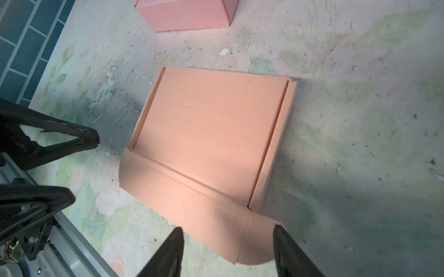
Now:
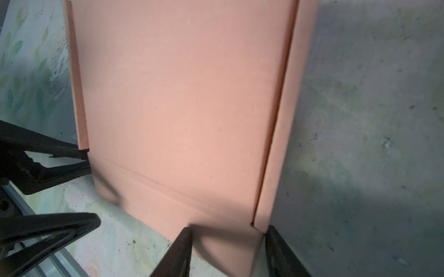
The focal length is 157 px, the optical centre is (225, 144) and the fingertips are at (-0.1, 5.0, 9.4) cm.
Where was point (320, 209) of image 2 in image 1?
[296, 213]
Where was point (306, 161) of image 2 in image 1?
[287, 178]
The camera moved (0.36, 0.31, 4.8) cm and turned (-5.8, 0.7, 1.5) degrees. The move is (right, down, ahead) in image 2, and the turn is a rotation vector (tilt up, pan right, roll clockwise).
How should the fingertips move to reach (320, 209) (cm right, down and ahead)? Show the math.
Match in image 1: (296, 213)
Lens distortion: small
Corrected for the turn = (296, 213) rotated by (5.8, -0.7, -1.5) degrees = (293, 193)
Shift in x = 293 − 320 = -27 px
Pixels from centre = 293 − 225 = 68 px
Depth = (focal length × move right − pixels from centre × move ahead) ÷ shift = (157 × 0.36 − 68 × 4.8) ÷ (-27) = (56.52 − 326.4) ÷ (-27) = -269.88 ÷ (-27) = 10.0 cm
Right of the camera ≈ 6.1 cm
Down from the camera ≈ 3.8 cm
Offset = (right, down, depth) − fingertips = (6.1, 3.8, 10.0) − (-0.1, 5.0, 9.4) = (6.2, -1.2, 0.6) cm
Between the fingers? no
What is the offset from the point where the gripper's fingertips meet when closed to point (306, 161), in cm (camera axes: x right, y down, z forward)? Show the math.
Match in image 1: (287, 178)
Lens distortion: small
Corrected for the turn = (287, 178) rotated by (5.8, -0.7, -1.5) degrees = (284, 160)
Shift in x = 284 − 306 = -22 px
Pixels from centre = 284 − 225 = 59 px
Depth = (focal length × move right − pixels from centre × move ahead) ÷ shift = (157 × 0.36 − 59 × 4.8) ÷ (-22) = (56.52 − 283.2) ÷ (-22) = -226.68 ÷ (-22) = 10.3 cm
Right of the camera = (x − centre x) × depth ÷ focal length = (306 − 225) × 10.3 ÷ 157 = 5.3 cm
Down from the camera = (y − centre y) × depth ÷ focal length = (161 − 144) × 10.3 ÷ 157 = 1.1 cm
Offset = (right, down, depth) − fingertips = (5.3, 1.1, 10.3) − (-0.1, 5.0, 9.4) = (5.4, -3.9, 0.9) cm
Between the fingers? no
